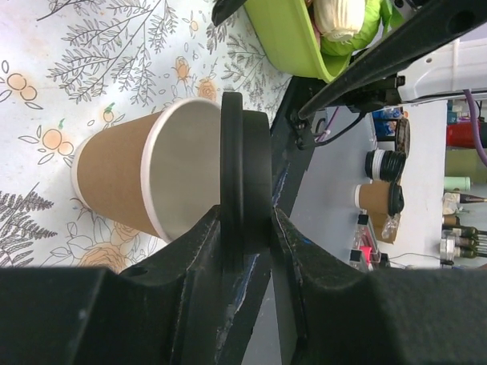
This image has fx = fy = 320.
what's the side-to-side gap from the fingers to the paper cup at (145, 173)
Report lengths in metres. left: 0.047 metres
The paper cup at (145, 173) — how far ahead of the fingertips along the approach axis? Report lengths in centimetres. approximately 1.2 centimetres
